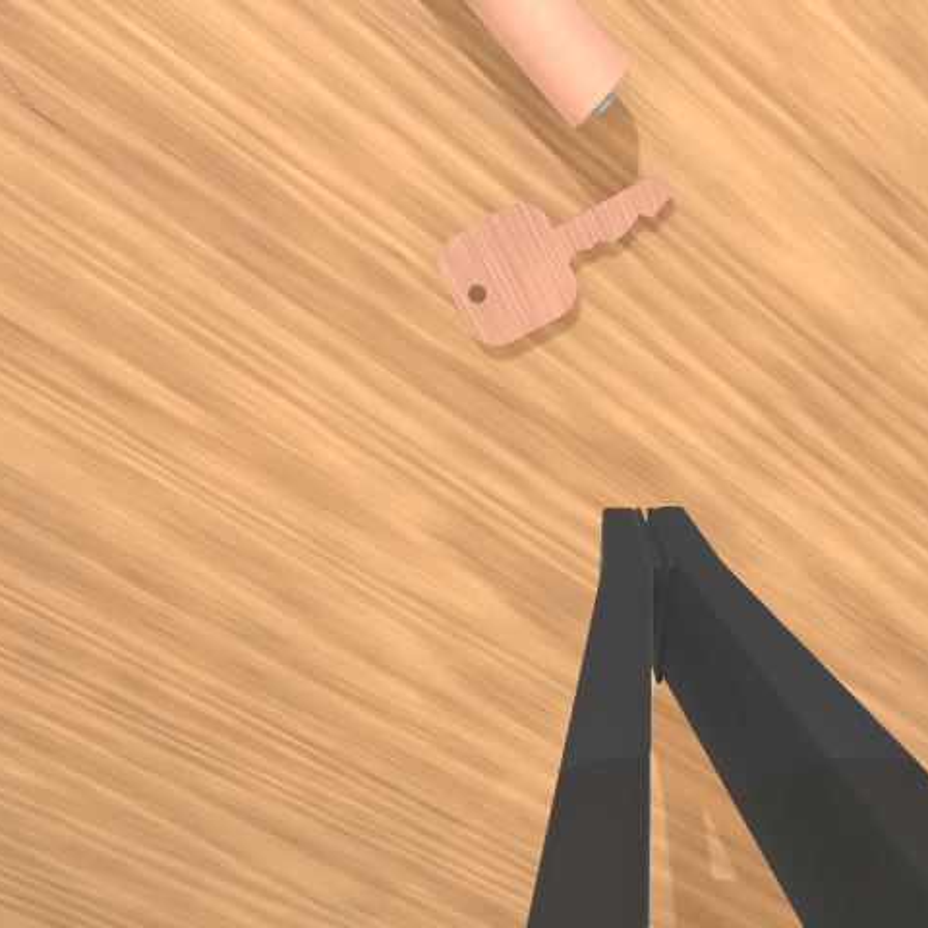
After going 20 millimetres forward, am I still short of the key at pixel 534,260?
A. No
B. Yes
B.
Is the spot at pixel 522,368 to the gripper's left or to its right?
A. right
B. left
B.
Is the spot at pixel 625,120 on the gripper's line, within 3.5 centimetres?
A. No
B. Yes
A.
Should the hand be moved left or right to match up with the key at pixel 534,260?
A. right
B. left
B.
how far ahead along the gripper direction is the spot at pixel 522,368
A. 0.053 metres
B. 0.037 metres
A.
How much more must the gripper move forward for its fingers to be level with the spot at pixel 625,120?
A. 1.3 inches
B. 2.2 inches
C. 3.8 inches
B.
